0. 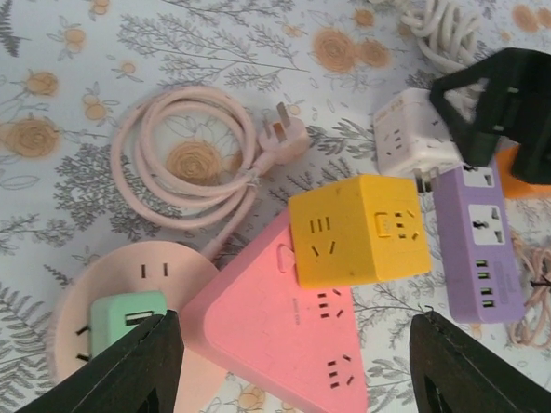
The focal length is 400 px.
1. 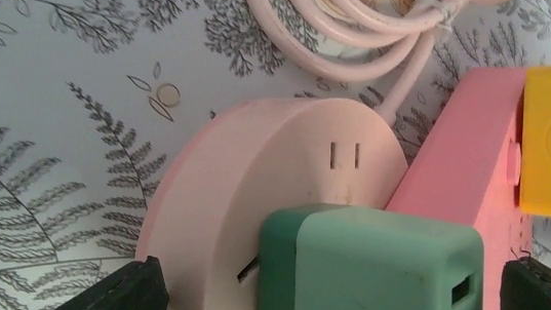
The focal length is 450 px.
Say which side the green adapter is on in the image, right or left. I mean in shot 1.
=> right
